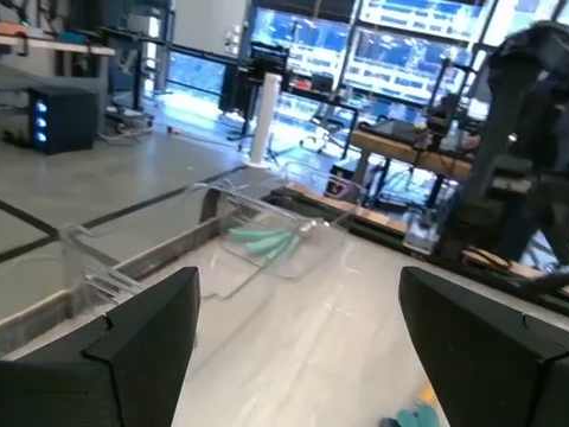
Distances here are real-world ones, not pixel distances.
The spot at pixel [177, 231] to the spot at pixel [446, 121], how far? Reply in plain English.
The spot at pixel [177, 231] and the spot at pixel [446, 121] sit about 1.7 meters from each other.

If I'm looking through this camera, how far away is the spot at pixel [483, 165]? Reply in plain English.
The camera is separated from the spot at pixel [483, 165] by 0.7 meters.

From this vantage point, how far off is the spot at pixel [177, 231]? Reply in plain English.
The spot at pixel [177, 231] has a depth from the camera of 0.6 meters.

Between the spot at pixel [446, 121] and the spot at pixel [172, 191], which is further from where the shot was taken? Reply in plain English.
Looking at the spot at pixel [172, 191] and the spot at pixel [446, 121], the one further back is the spot at pixel [172, 191].

what depth is the spot at pixel [190, 49] at
Reply in plain English.
The distance from the camera to the spot at pixel [190, 49] comes out to 4.4 meters.

Is the distance from the camera to the spot at pixel [445, 155] greater than the distance to the spot at pixel [301, 82]? Return a boolean.
false

Give an estimate of the distance between the spot at pixel [190, 49] and the spot at pixel [172, 191]. Reply in plain English.
The segment joining the spot at pixel [190, 49] and the spot at pixel [172, 191] has a length of 2.4 meters.

